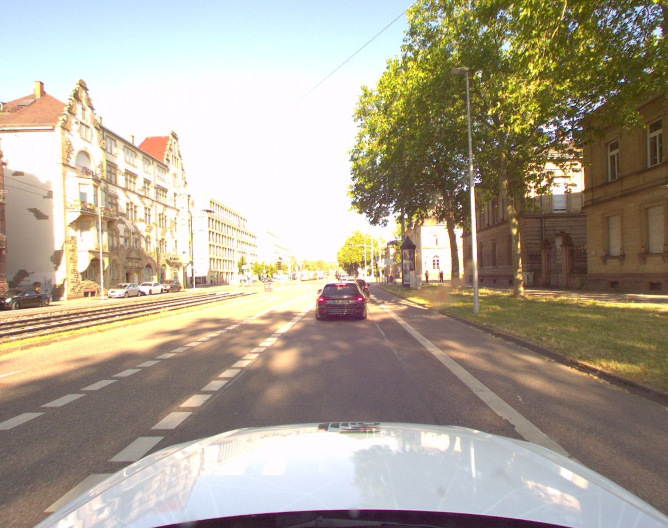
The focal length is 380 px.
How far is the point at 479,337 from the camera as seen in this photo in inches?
363

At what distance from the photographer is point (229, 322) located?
44.5 feet

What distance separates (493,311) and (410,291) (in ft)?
61.0

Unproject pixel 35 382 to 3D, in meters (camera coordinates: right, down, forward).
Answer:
(-4.51, 1.78, 5.87)

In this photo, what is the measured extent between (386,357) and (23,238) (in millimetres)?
41977

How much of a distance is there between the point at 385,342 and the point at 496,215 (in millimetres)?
30585

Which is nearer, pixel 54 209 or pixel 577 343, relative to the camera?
pixel 577 343

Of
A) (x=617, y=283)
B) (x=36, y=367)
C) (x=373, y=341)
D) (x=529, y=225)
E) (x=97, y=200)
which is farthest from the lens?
(x=97, y=200)

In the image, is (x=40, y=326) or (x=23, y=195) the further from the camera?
(x=23, y=195)

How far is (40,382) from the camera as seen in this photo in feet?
19.4

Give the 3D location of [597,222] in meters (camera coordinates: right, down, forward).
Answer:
(14.42, -2.23, 20.59)

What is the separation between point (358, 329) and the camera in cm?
1128

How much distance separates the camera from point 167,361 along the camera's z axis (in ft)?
23.8

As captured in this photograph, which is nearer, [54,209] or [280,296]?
[280,296]

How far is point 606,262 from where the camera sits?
65.2ft

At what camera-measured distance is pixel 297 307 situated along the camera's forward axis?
19519 millimetres

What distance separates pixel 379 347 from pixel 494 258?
30.7 metres

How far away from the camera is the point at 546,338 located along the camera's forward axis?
7.95 m

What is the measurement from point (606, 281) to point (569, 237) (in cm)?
1005

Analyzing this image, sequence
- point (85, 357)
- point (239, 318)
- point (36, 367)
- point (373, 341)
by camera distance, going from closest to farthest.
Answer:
point (36, 367) < point (85, 357) < point (373, 341) < point (239, 318)

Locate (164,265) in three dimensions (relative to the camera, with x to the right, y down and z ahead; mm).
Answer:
(-24745, 260, 56753)

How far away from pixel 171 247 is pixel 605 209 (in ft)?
181

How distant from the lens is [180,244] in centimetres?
6191
